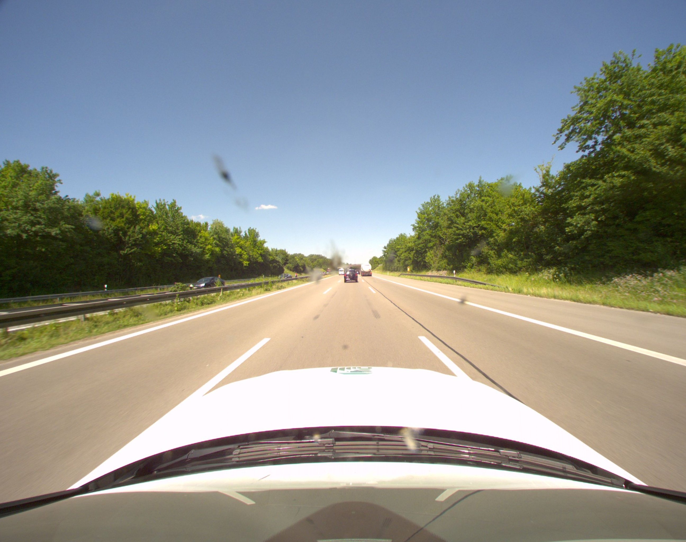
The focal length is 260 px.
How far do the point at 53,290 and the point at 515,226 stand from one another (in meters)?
45.5

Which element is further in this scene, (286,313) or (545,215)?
(545,215)

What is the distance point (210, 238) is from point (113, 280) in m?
24.5

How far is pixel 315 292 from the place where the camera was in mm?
18452

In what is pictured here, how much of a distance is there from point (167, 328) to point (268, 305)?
185 inches

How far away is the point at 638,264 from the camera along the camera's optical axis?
41.4 feet

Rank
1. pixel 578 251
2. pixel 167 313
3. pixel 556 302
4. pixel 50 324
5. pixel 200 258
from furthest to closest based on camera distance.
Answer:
pixel 200 258, pixel 578 251, pixel 556 302, pixel 167 313, pixel 50 324

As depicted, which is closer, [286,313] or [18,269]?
[286,313]

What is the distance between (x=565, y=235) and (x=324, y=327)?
60.6ft

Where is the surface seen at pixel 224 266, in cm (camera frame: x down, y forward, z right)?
(-72, 6016, -2897)

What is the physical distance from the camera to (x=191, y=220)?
5297 centimetres

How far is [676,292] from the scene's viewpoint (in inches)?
370

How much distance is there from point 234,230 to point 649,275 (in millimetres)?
76176

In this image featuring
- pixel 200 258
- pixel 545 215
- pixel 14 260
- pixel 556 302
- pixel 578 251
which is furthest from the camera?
pixel 200 258

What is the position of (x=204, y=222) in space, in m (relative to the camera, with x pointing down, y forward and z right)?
(-10.22, 57.19, -31.93)

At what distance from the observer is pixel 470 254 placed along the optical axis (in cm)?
3080

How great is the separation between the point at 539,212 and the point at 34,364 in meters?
24.9

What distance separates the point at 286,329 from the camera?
23.0 ft

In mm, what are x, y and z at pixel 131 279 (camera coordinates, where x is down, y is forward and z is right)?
(1387, 34719, -29191)

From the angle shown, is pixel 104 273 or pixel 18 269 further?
pixel 104 273

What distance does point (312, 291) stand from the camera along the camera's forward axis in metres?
20.1

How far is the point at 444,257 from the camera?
40.5 m

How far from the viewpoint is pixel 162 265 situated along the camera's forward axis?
40621 mm
